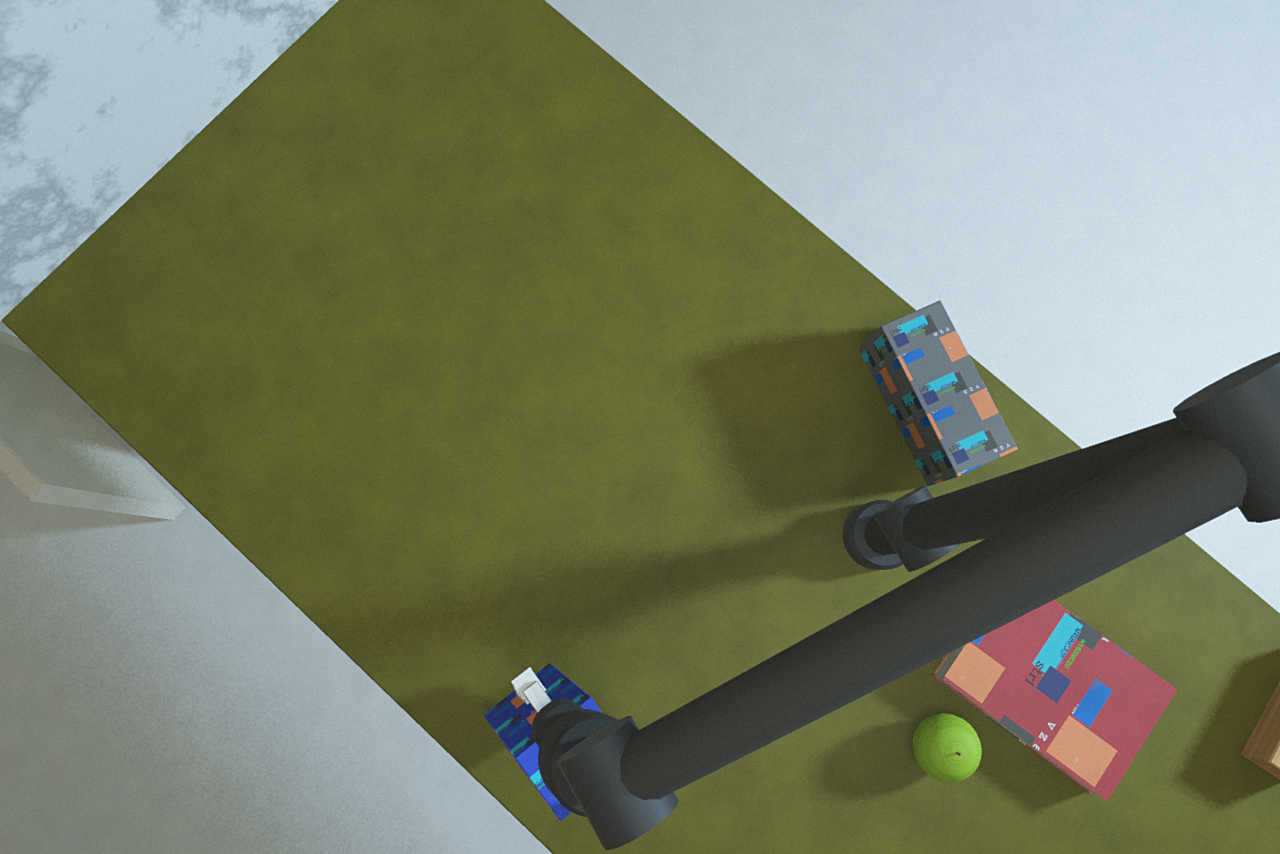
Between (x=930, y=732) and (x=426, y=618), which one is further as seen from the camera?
(x=426, y=618)

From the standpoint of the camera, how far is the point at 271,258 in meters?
0.980

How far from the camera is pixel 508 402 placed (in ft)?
3.136

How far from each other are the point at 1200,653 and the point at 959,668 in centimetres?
25.6

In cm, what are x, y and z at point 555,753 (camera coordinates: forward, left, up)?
(61.6, 5.7, -22.0)

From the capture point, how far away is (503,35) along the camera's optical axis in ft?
3.362

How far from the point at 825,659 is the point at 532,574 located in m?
0.498

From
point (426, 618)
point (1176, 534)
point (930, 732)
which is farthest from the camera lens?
point (426, 618)

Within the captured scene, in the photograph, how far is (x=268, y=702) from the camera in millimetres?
1738

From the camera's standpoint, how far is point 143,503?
164.7cm

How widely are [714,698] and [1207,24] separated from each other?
7.067ft

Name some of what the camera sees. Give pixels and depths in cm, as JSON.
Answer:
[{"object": "book", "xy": [1061, 693], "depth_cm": 88.0}]

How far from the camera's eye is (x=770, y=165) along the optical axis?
6.316 ft

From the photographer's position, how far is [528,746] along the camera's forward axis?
0.741 m

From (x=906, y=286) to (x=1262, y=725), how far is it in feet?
3.759

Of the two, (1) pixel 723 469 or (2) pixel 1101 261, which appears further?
(2) pixel 1101 261

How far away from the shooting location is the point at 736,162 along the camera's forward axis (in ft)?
3.286

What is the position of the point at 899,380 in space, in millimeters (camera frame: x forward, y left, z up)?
(894, -253, 45)
